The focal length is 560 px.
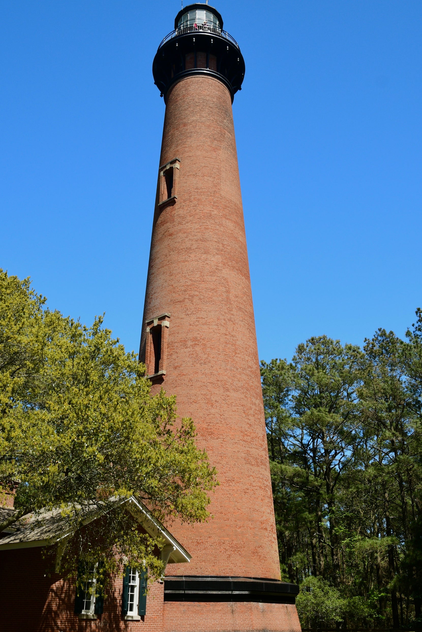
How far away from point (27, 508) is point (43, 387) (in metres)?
3.12

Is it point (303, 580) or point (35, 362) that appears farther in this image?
point (303, 580)

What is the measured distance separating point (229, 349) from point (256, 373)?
1.50 meters

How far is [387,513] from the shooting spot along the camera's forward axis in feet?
120

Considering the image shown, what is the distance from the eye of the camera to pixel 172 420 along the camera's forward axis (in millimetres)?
14216

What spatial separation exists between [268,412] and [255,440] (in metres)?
17.0

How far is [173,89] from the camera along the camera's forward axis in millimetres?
24735

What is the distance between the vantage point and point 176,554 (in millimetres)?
15855

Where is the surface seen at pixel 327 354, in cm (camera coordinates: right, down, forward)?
(750, 246, 3641)

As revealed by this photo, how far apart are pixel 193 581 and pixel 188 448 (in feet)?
17.7

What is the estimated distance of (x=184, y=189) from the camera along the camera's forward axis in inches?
857

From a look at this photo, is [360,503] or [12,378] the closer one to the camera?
[12,378]

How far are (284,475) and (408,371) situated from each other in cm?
904

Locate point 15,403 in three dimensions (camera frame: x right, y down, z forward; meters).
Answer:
(-4.97, 2.23, 14.22)

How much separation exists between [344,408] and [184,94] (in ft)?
66.7

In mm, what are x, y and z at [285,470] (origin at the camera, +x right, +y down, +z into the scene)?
(4179, 8725, 31953)

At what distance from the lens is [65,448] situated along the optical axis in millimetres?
10926

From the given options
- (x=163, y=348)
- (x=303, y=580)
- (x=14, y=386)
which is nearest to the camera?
(x=14, y=386)

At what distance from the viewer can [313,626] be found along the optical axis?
3098cm

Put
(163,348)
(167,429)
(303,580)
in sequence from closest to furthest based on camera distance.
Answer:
(167,429) → (163,348) → (303,580)

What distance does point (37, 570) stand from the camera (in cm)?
1354

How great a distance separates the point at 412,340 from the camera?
30718 millimetres

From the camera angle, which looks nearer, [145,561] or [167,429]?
[145,561]
